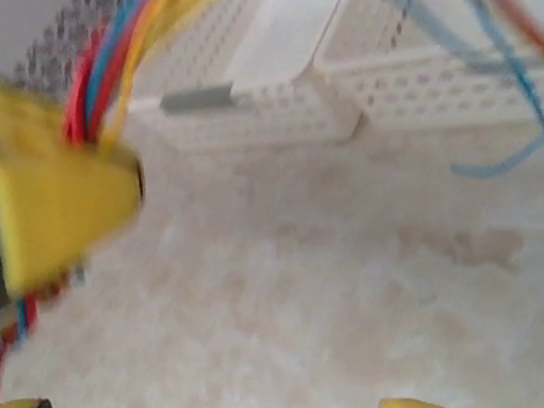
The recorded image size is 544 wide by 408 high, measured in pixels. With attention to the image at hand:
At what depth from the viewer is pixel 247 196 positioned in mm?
512

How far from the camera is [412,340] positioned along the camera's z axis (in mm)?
359

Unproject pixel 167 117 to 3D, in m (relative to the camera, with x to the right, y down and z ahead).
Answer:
(-0.089, -0.073, 0.527)

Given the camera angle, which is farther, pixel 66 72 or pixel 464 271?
pixel 66 72

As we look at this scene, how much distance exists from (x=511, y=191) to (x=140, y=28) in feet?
0.973

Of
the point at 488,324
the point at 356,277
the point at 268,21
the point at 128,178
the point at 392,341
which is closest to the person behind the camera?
the point at 128,178

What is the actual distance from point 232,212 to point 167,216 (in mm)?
77

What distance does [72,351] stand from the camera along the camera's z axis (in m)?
0.514

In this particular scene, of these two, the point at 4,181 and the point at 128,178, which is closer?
the point at 4,181

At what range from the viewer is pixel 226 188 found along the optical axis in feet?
1.752

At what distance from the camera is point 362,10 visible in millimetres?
458

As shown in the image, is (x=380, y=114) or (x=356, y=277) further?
(x=380, y=114)

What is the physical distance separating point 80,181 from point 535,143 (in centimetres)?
31.9

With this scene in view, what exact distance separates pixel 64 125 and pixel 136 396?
0.330 m

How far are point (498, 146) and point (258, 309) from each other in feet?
0.613

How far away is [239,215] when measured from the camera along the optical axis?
0.503 m

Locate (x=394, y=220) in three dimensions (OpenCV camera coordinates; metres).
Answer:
(0.078, 0.010, 0.417)

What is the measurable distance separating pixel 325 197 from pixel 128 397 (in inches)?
7.96

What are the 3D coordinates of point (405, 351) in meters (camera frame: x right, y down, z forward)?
(0.073, 0.081, 0.357)

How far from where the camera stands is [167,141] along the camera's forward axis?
24.97 inches

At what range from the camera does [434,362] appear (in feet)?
1.130

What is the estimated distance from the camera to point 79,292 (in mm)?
560

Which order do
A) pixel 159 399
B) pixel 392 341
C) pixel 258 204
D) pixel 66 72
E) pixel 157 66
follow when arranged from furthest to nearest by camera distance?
1. pixel 66 72
2. pixel 157 66
3. pixel 258 204
4. pixel 159 399
5. pixel 392 341
